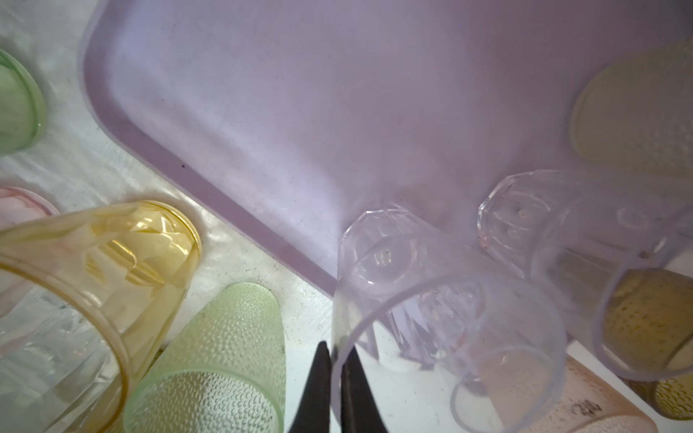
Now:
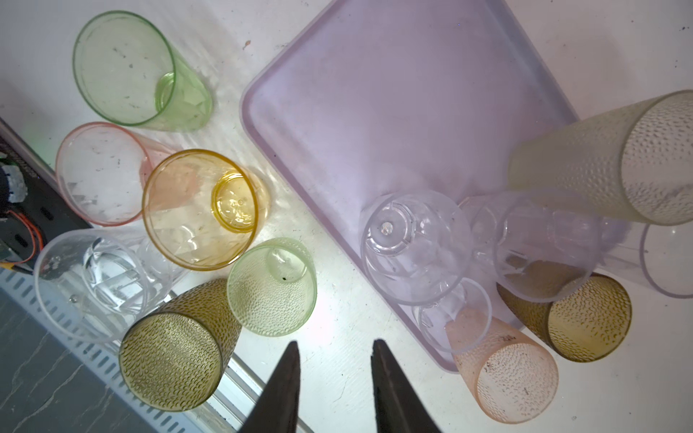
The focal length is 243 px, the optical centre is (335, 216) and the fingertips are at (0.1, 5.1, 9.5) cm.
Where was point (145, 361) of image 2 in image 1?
out of view
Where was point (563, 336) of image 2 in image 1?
[674, 383]
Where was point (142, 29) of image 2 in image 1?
out of view
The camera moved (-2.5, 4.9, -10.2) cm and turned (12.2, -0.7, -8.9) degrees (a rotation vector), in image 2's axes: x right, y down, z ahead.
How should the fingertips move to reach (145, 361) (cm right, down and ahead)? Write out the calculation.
Match in image 1: out of view, so can't triangulate
Depth ≈ 18.5 cm
Right of the camera ≈ -14.5 cm
Down from the camera ≈ 10.4 cm
Offset = (right, down, depth) − fingertips = (-14.5, 10.4, 18.5) − (0.1, 5.1, 9.5) = (-14.6, 5.3, 9.0) cm
Would closing now pinch that exact spot? no
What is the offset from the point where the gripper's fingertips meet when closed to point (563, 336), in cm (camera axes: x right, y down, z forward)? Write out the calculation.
Match in image 1: (674, 383)
Lens distortion: small
With the camera's turn undone = (674, 383) rotated by (-12.2, 0.7, 8.9) degrees = (723, 549)
Shift in y = 549 − 336 = 213 px
Pixels from centre = 549 − 216 = 333 px
Depth = (focal length × move down − pixels from centre × move ahead) ÷ shift = (243 × 4.9 − 333 × (-10.2)) ÷ 213 = (1190.7 − (-3396.6)) ÷ 213 = 4587.3 ÷ 213 = 21.5 cm
Right of the camera ≈ 20.3 cm
Down from the camera ≈ 9.9 cm
Offset = (right, down, depth) − fingertips = (20.3, 9.9, 21.5) − (0.1, 5.1, 9.5) = (20.2, 4.8, 12.0) cm
Would closing now pinch that exact spot? no
